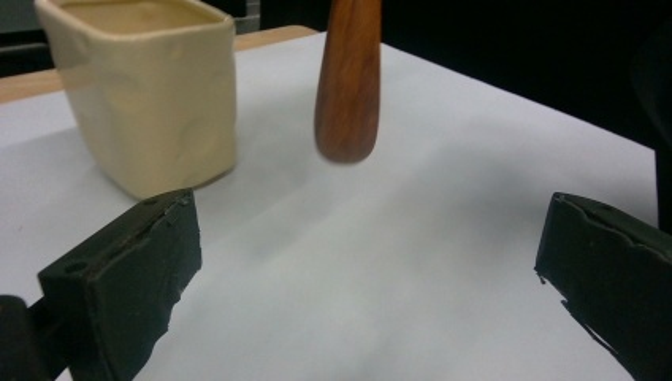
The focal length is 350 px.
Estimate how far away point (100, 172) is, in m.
0.25
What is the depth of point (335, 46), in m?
0.15
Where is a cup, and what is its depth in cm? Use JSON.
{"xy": [143, 51], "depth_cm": 16.7}
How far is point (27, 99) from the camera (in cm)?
30.4
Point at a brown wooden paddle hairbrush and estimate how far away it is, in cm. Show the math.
Pixel: (349, 91)
Opposite edges: (321, 78), (379, 83)
Apparent span = √((379 - 321)² + (83 - 78)²) = 58 px
Physical span ≈ 2.6 cm
Depth = focal length × physical span / apparent span = 350 × 2.6 / 58 = 15.7 cm
